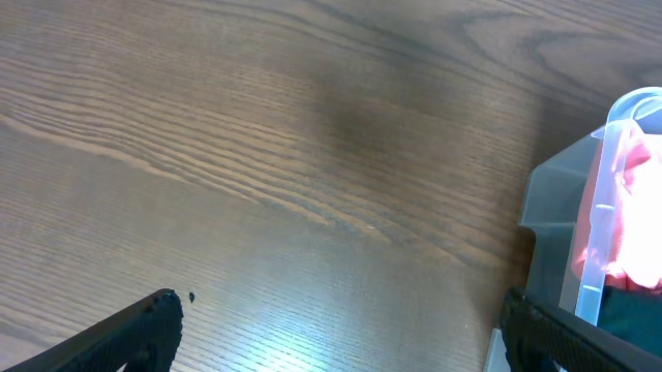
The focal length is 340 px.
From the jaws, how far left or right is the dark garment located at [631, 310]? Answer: From here, 17.5 centimeters right.
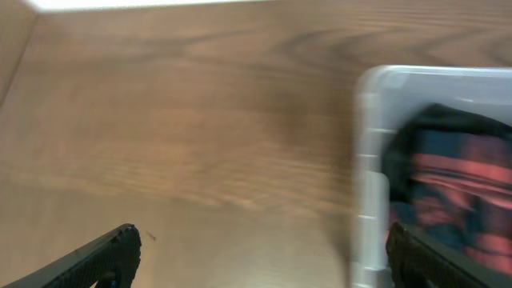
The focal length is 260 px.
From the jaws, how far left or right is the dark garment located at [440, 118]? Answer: From here, 18.3 centimeters right.
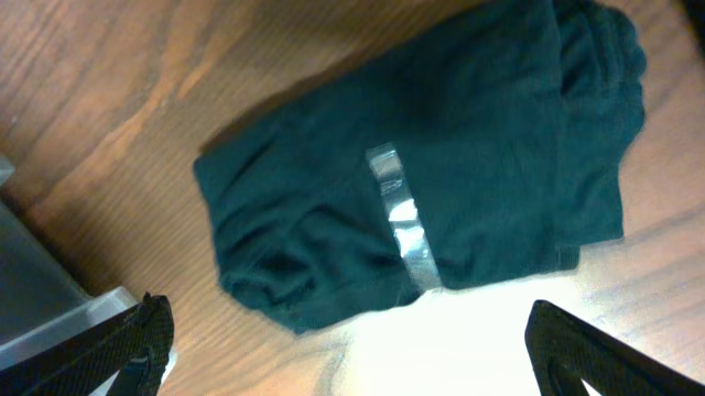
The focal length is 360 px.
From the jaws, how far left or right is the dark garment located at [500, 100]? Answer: From here, 6.1 centimeters right.
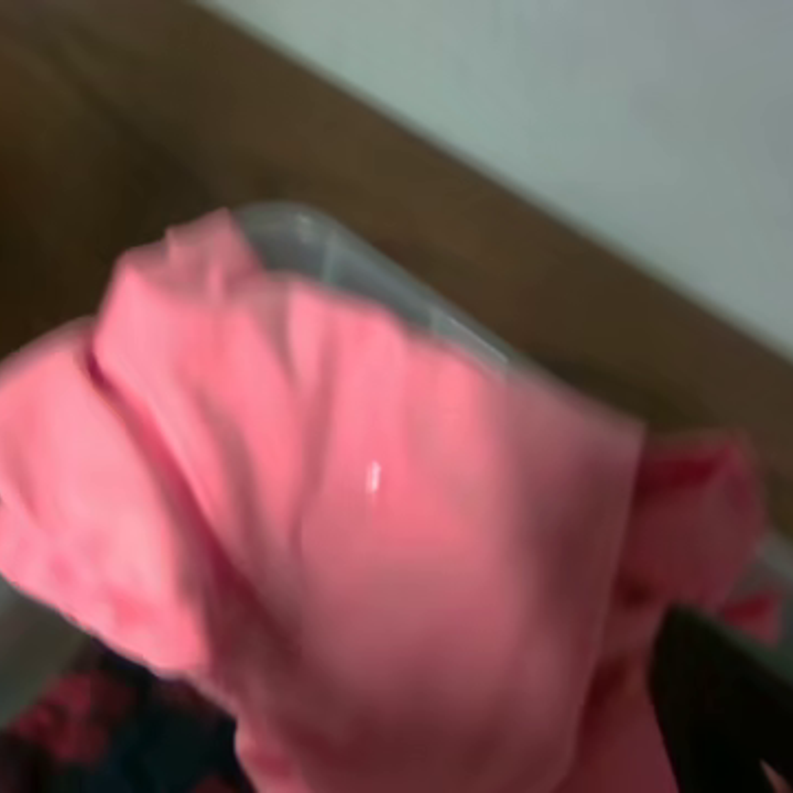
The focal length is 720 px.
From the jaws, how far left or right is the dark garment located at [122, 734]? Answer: From here, 5.2 centimeters left.
